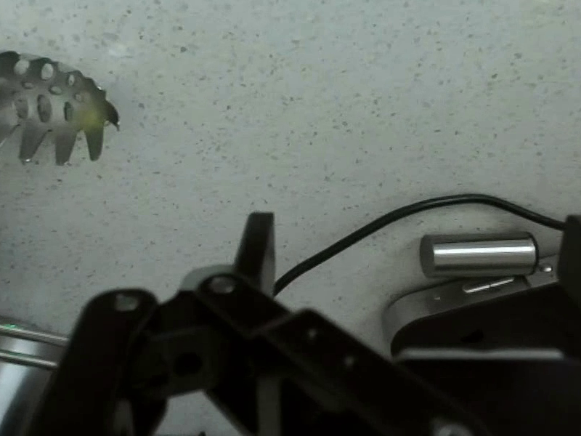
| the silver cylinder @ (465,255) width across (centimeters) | 3.2 |
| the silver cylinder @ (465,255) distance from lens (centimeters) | 38.9 |
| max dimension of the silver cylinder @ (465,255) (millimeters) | 87 |
